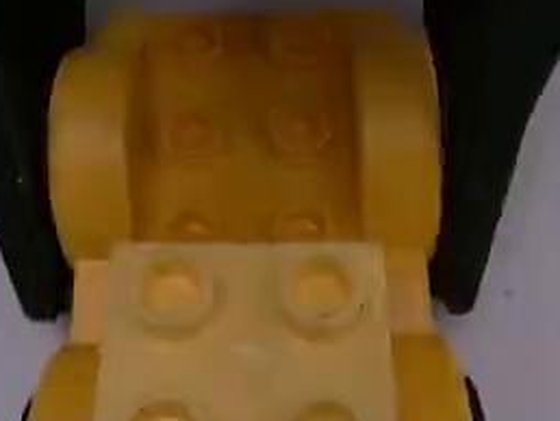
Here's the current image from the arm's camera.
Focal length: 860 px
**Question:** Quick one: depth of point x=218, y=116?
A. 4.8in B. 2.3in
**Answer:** A

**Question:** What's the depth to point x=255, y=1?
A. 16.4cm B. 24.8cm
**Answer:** A

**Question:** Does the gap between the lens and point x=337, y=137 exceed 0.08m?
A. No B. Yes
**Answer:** B

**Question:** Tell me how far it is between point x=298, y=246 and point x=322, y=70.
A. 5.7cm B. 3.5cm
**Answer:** B

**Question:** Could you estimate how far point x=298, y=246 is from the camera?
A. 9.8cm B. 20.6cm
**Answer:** A

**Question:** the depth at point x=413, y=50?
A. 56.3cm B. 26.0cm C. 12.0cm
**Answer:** C

